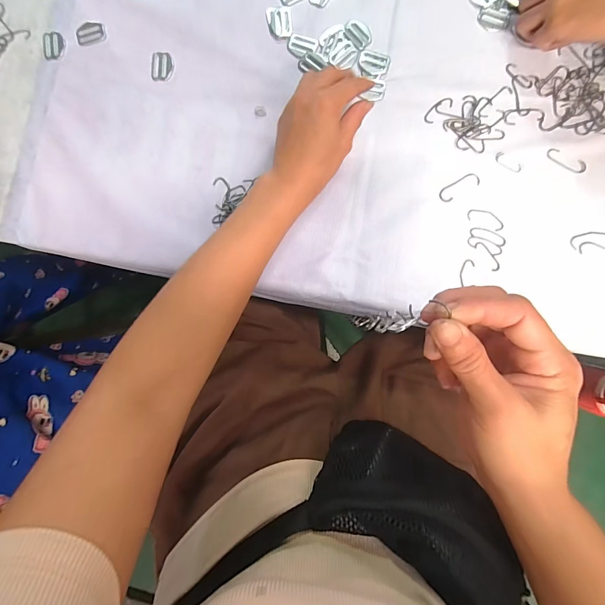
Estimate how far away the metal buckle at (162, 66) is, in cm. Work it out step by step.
Edge pixels: (162, 51), (162, 81)
Real size: about 3.3 cm
Size in the image = 81 - 51 = 30 px
Focal length: about 340 px
Distance = focal length * real size / size in the image = 340 * 3.3 / 30 = 37.4 cm
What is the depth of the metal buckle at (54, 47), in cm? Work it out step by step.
Edge pixels: (54, 31), (54, 60)
Real size: about 3.2 cm
Size in the image = 60 - 31 = 29 px
Distance = focal length * real size / size in the image = 340 * 3.2 / 29 = 37.5 cm
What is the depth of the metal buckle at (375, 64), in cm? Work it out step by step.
Edge pixels: (358, 60), (388, 69)
Real size: about 3.4 cm
Size in the image = sqrt((388 - 358)^2 + (69 - 60)^2) = 31 px
Distance = focal length * real size / size in the image = 340 * 3.4 / 31 = 37.3 cm
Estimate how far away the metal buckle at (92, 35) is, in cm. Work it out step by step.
Edge pixels: (75, 34), (106, 34)
Real size: about 3.4 cm
Size in the image = 106 - 75 = 31 px
Distance = focal length * real size / size in the image = 340 * 3.4 / 31 = 37.3 cm
